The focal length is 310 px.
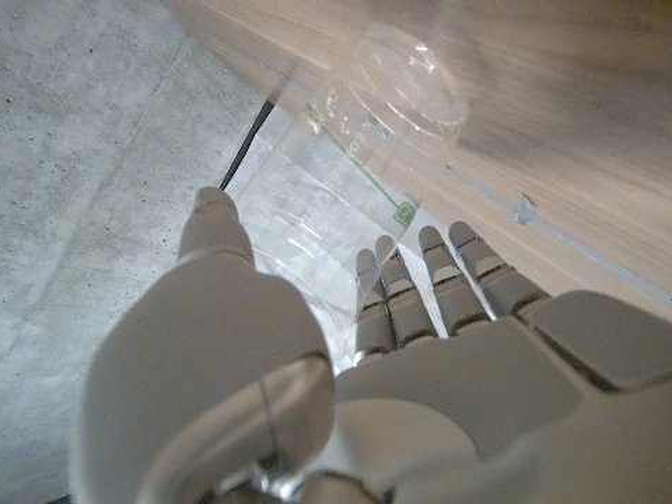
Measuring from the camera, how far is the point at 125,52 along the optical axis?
711mm

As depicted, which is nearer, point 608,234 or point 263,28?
point 608,234

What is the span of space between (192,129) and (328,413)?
95.5 centimetres

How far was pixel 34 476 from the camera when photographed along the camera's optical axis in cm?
115.3

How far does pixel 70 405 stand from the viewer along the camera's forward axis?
109.2 centimetres

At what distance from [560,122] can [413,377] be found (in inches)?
4.99

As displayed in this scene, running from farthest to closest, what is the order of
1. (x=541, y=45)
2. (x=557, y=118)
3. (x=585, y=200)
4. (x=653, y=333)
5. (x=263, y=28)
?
1. (x=263, y=28)
2. (x=585, y=200)
3. (x=557, y=118)
4. (x=541, y=45)
5. (x=653, y=333)

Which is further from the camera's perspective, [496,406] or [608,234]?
[608,234]

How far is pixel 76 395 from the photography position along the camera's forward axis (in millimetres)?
1084

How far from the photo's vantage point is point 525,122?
0.144 metres

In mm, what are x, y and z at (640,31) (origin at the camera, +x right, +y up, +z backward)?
(81, 54, -76)

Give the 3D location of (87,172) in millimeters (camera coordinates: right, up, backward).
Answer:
(-567, 166, -784)

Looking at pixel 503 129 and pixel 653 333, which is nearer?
pixel 653 333

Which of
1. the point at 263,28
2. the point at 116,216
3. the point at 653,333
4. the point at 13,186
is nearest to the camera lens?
the point at 653,333

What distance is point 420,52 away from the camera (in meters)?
0.130

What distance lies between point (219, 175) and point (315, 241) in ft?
3.104

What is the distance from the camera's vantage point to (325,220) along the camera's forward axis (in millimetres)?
128

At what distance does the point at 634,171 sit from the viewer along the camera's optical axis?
4.65 inches

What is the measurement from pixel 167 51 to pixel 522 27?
33.69 inches

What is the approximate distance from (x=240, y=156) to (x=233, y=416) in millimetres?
909

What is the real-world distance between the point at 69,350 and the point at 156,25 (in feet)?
2.809

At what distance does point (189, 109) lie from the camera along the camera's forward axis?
843 millimetres

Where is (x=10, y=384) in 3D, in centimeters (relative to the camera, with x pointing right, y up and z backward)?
(-87.9, -33.3, -93.5)
